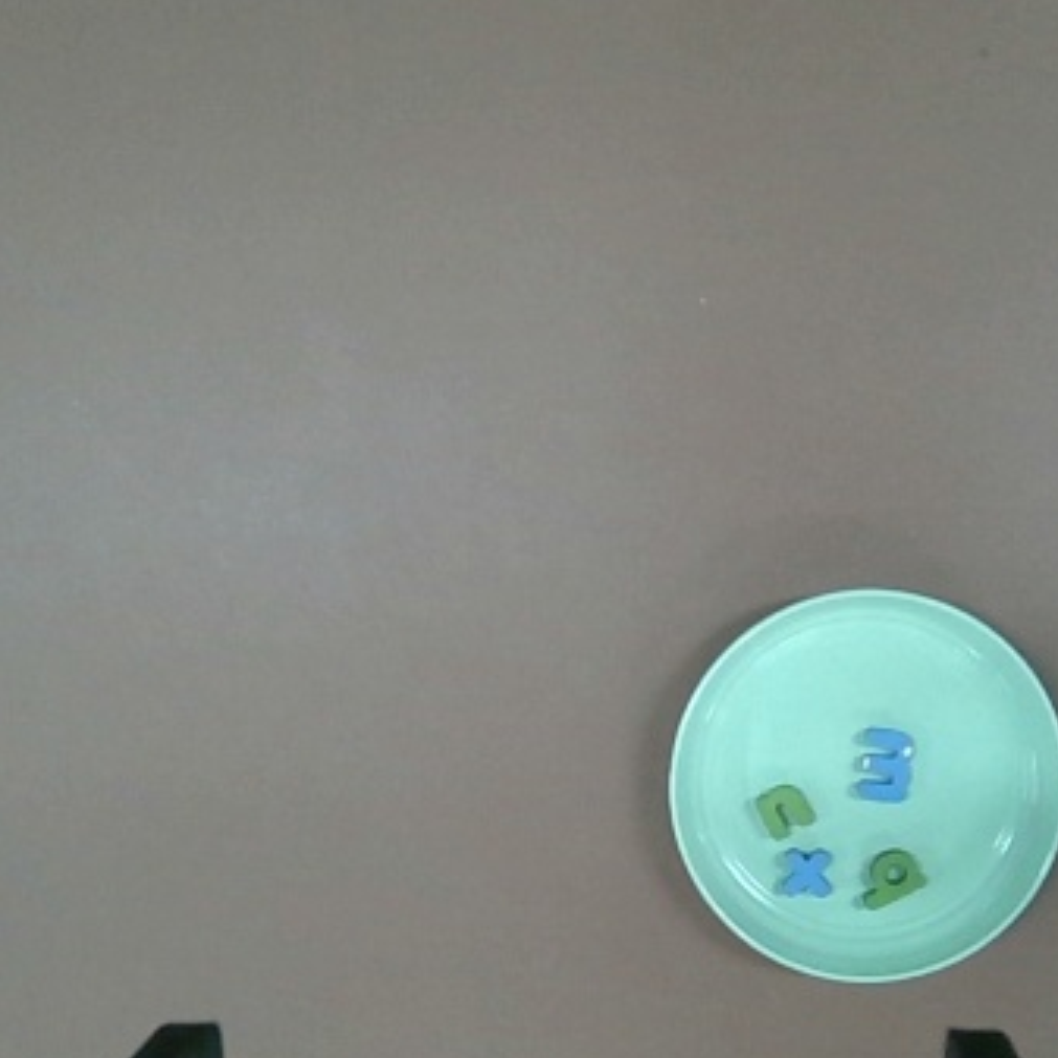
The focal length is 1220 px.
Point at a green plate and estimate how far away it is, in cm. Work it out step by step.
Position in the image: (871, 758)
Edge pixels: (869, 591), (869, 981)
Size in pixels = 981 - 591 = 390 px
Actual size ≈ 20.0 cm
Depth = focal length × actual size / size in pixels = 1220 × 20.0 / 390 = 62.6 cm
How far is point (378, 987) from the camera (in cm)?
64.9
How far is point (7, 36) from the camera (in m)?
0.616
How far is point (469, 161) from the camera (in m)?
0.617
